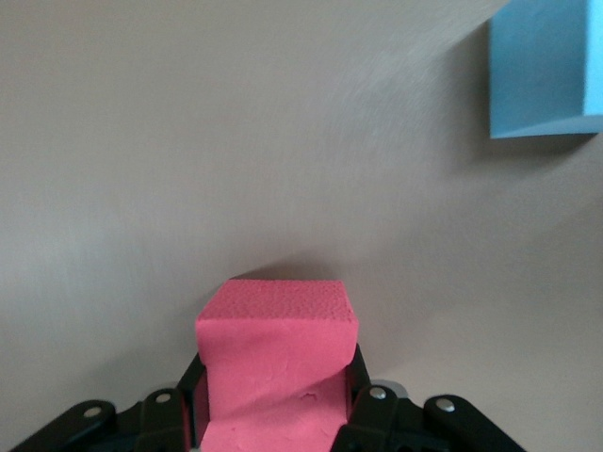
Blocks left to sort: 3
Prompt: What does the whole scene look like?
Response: A black gripper holds a pink block between its fingers at the bottom of the view. A light blue block sits at the top right, partly cut off by the edge of the photo. The surface behind them is plain, smooth and grey.

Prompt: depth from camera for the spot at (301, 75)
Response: Its depth is about 0.181 metres.

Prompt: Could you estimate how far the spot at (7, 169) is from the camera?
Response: Looks like 0.182 metres.

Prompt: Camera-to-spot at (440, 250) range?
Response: Roughly 0.193 metres from the viewpoint.

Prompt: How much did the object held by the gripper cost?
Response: I can't tell its price from the photo.

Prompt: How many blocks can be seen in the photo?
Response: Two blocks

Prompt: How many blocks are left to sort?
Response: 3 blocks

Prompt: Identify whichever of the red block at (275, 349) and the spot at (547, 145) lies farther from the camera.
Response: The spot at (547, 145), it's more distant.

